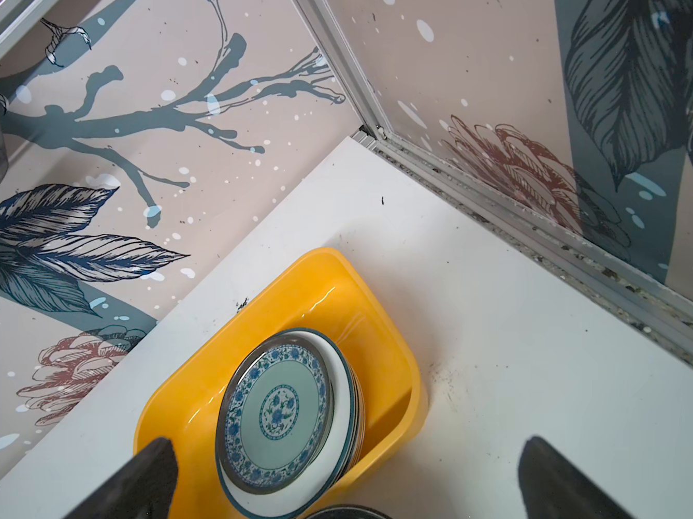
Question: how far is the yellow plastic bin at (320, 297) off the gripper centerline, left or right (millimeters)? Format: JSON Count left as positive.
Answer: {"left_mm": 41}

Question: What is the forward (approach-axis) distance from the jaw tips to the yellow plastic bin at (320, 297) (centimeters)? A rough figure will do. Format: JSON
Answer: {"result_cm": 35}

